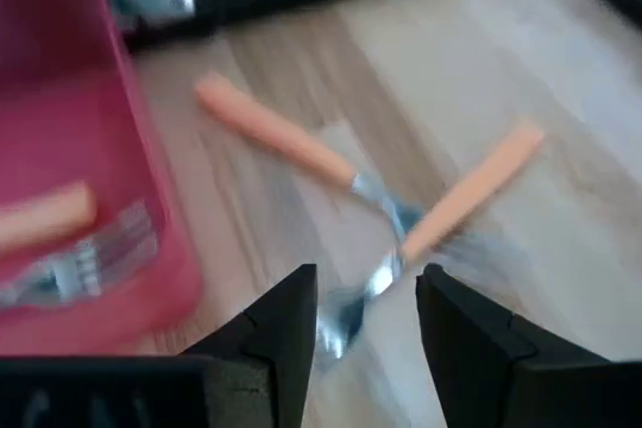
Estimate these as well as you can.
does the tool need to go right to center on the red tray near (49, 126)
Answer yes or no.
no
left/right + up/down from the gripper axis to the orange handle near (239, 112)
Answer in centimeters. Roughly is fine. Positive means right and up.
[-6, 3]
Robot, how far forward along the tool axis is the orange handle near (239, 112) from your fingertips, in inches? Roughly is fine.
5
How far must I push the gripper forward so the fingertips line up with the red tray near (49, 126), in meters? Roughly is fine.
0.13
